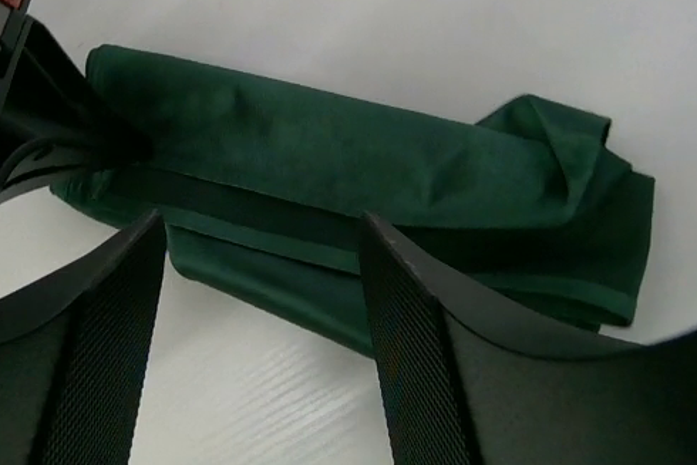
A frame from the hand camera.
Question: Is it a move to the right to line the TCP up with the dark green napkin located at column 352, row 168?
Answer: Yes.

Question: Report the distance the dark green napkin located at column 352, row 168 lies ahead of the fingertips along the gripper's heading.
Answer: 65mm.

